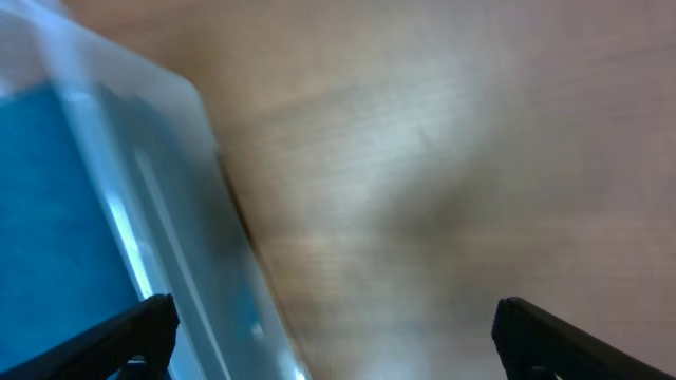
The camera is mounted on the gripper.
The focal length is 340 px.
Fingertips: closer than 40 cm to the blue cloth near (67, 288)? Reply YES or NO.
YES
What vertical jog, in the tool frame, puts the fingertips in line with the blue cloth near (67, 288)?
5.7 cm down
